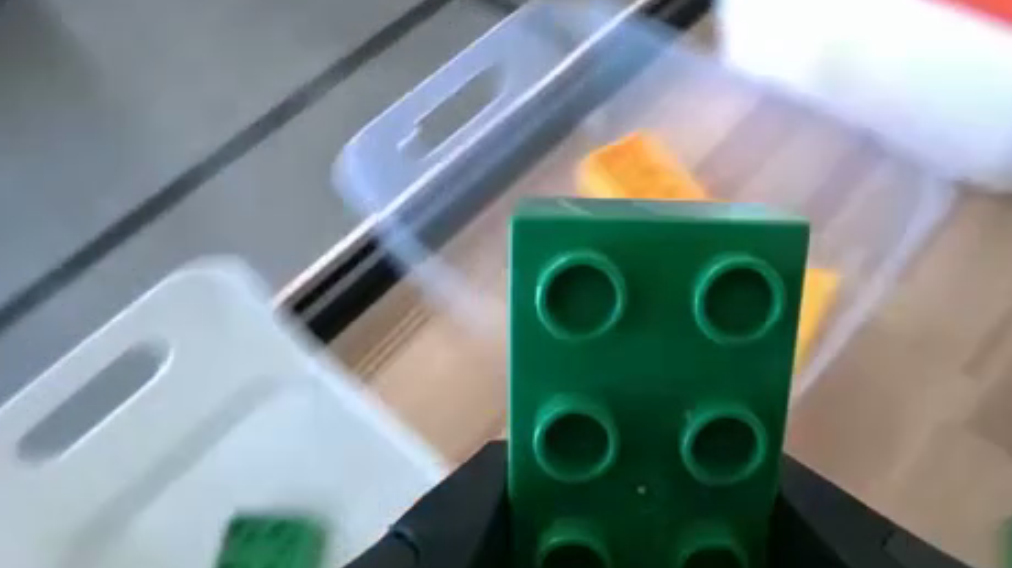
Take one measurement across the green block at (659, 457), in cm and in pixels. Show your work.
Physical span ~ 3.0 cm
Endpoints: (509, 453), (778, 461)
Span in pixels = sqrt((778 - 509)**2 + (461 - 453)**2) = 269 px
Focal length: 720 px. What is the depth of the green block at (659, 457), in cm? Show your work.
Distance from the camera = focal length * physical span / span in pixels = 720 * 3.0 / 269 = 8.0 cm
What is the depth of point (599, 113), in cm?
38.2
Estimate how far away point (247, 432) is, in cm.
31.2
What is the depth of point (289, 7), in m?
1.821
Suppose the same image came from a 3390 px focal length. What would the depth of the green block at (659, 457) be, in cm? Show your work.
Distance from the camera = focal length * physical span / span in pixels = 3390 * 3.0 / 269 = 37.8 cm
